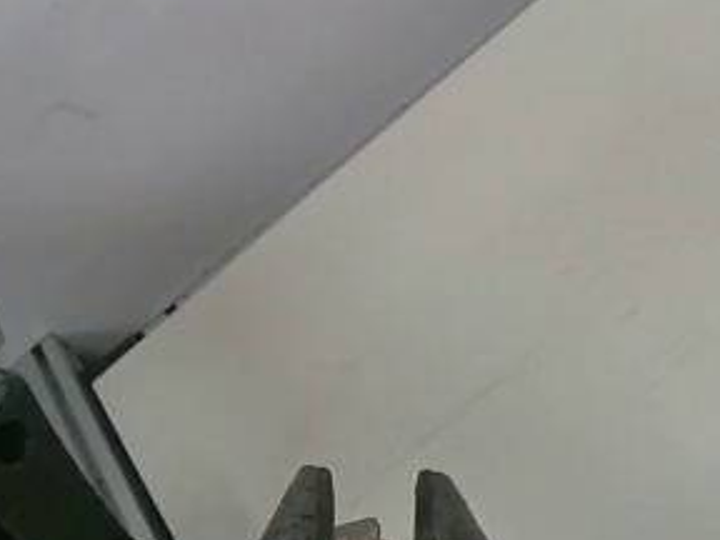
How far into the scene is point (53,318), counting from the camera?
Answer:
About 70.1 centimeters
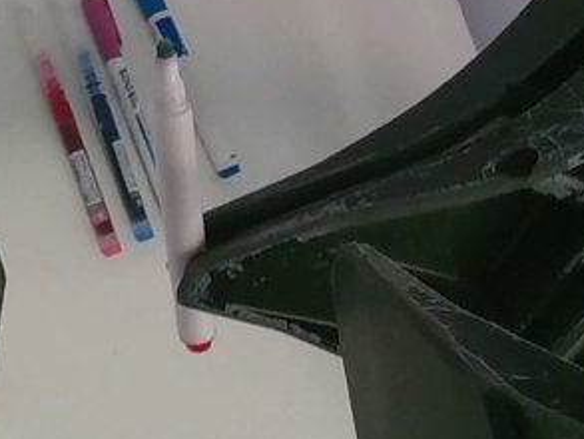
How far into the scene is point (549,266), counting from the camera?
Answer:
About 18.7 centimeters
